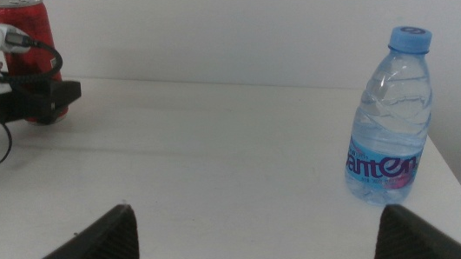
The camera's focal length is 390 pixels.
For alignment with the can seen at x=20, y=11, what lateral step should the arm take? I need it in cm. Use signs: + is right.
-24.6
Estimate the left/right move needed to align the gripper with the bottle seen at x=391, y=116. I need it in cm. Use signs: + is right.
13.0
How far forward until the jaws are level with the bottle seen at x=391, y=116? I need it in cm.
23.0
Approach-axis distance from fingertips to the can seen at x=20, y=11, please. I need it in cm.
34.9
